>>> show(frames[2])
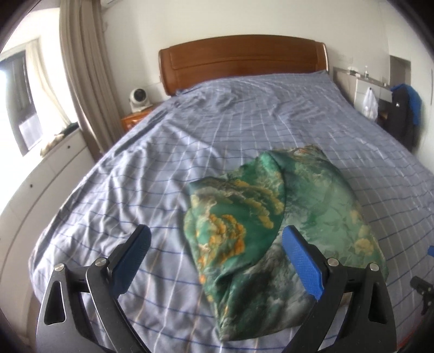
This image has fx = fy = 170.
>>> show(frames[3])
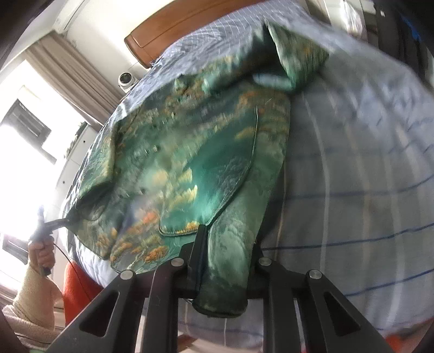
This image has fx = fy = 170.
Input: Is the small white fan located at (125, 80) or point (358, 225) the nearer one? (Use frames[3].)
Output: point (358, 225)
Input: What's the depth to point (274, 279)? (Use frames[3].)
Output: 65 mm
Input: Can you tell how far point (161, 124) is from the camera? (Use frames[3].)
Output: 360 mm
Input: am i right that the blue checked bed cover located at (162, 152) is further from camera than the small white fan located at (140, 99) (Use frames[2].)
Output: no
